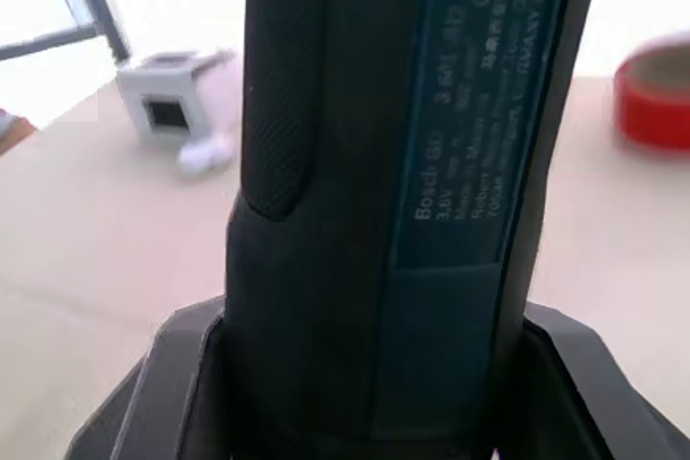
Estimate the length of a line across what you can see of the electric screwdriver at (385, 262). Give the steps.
Physical span ~ 3.4 cm
Edges: (229, 252), (529, 273)
Span in the image = sqrt((529 - 229)**2 + (273 - 252)**2) = 301 px
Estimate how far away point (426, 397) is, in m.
0.069
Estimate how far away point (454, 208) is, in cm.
6.0
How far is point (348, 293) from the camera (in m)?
0.064
